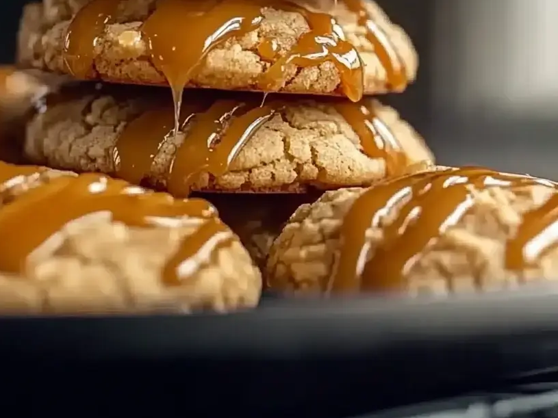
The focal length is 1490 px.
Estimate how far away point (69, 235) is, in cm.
24.1
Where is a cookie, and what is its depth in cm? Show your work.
Position in the image: (221, 141)
Endpoints: (28, 130), (429, 152)
Span in the image = √((429 - 28)² + (152 - 130)²) = 402 px
Actual span ≈ 7.9 cm
Distance from the camera = focal length · actual span / span in the image = 1490 · 7.9 / 402 = 29.3 cm
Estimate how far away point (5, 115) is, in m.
0.34
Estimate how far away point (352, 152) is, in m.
0.29
